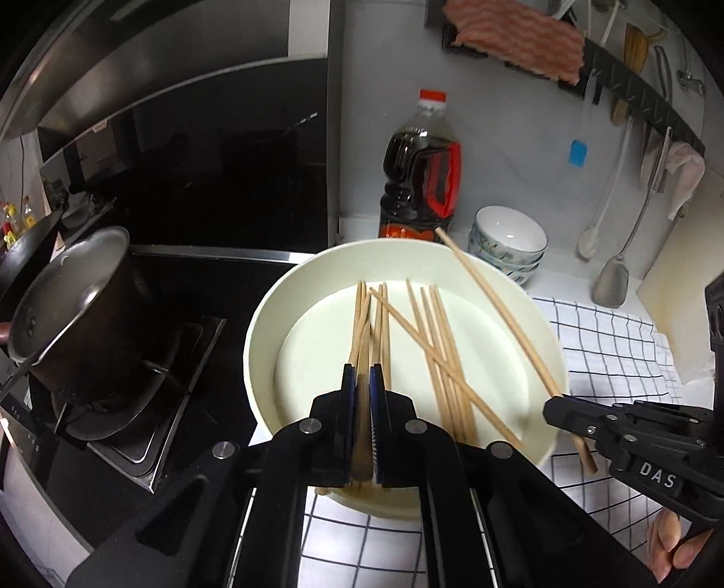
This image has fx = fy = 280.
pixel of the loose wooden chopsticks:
441,358
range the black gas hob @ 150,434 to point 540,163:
0.627 m.
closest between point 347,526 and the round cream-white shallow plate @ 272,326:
Point 347,526.
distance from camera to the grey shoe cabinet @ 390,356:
Grey shoe cabinet not found.
